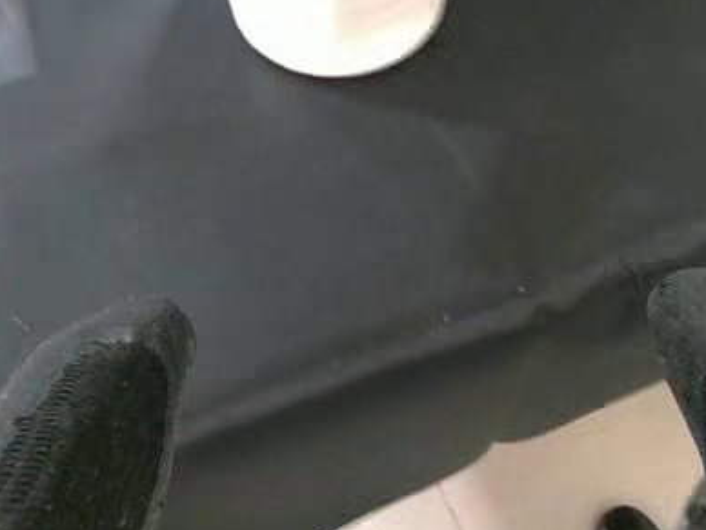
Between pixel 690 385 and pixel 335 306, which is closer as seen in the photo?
pixel 690 385

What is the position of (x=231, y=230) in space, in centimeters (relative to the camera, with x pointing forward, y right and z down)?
(19.6, -3.2, -0.9)

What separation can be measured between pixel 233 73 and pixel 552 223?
0.334 ft

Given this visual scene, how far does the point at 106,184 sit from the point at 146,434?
0.14m

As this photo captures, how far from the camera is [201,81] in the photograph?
215mm

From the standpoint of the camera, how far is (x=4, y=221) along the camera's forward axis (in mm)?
201

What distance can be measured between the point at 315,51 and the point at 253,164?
0.04 meters

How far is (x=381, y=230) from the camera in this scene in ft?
0.63

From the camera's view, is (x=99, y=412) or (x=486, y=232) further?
(x=486, y=232)

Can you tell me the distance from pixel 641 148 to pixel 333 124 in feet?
0.28

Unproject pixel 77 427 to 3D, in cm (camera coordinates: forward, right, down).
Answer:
(7.1, -2.6, 1.5)

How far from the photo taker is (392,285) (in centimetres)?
18.6

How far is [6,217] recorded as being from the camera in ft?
0.66

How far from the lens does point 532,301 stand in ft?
0.60

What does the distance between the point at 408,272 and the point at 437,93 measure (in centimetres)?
5.5

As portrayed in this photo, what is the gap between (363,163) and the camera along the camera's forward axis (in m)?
0.20

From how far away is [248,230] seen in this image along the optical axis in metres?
0.20

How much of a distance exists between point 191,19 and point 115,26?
24 mm

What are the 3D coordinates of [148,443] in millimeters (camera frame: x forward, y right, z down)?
(82, -23, 20)

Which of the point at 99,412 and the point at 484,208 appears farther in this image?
the point at 484,208

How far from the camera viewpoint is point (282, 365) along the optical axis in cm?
18.0
